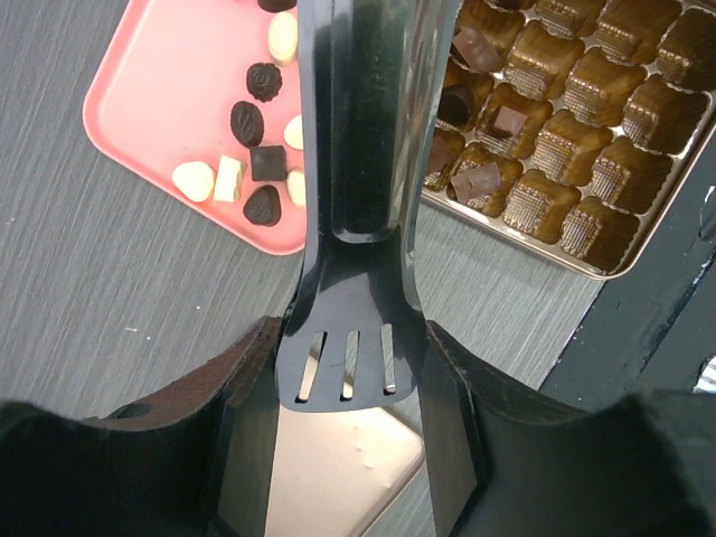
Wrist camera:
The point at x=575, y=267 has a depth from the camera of 29.1 cm.
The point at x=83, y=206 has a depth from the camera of 38.0 cm.
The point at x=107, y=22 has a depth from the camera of 35.9 cm.
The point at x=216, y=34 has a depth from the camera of 34.8 cm.
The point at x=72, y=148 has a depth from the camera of 37.5 cm.
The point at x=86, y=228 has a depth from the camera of 38.2 cm.
